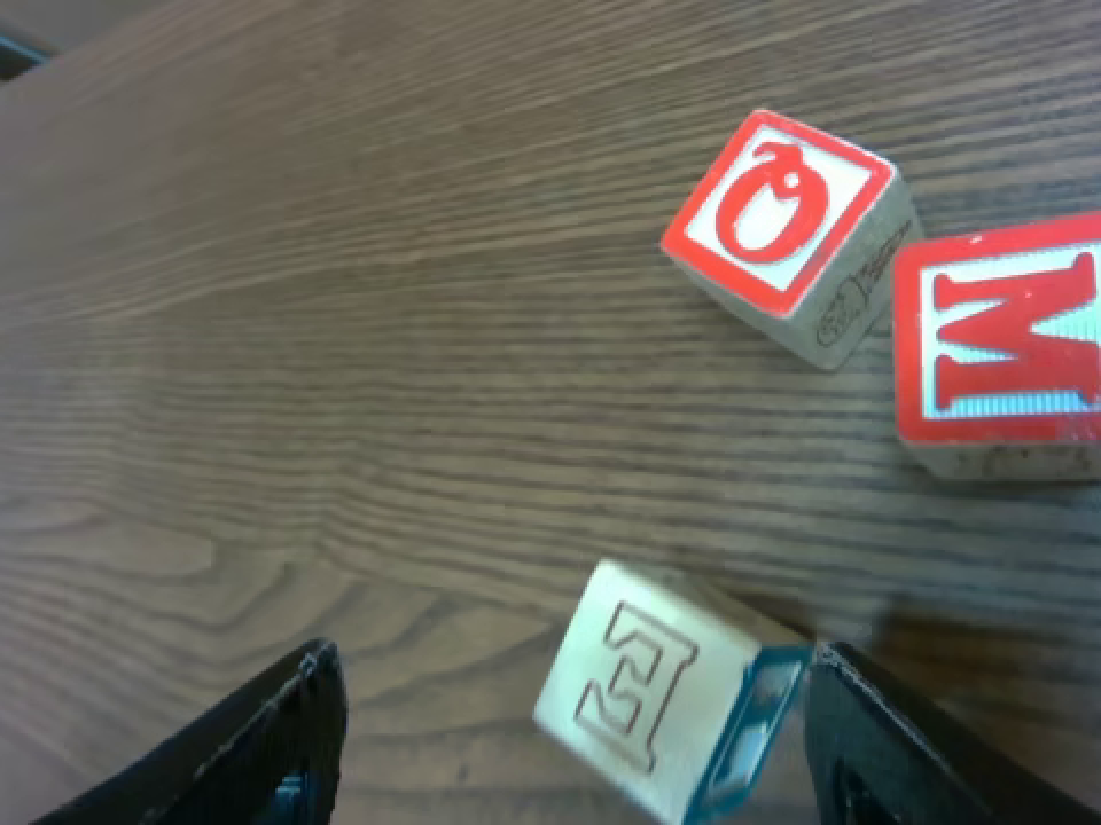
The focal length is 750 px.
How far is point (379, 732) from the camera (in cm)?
18.1
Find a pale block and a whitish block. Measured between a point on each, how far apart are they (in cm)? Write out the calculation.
Pale block: at (1028, 386), depth ≈ 9.7 cm
Whitish block: at (677, 674), depth ≈ 11.3 cm
Difference across the image ≈ 6.2 cm
Depth difference = 11.3 - 9.7 = 1.6 cm
Distance = √(difference across the image² + depth difference²) = √(6.2² + 1.6²) = 6.4 cm
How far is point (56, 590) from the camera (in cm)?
28.4
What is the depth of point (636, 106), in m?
0.185
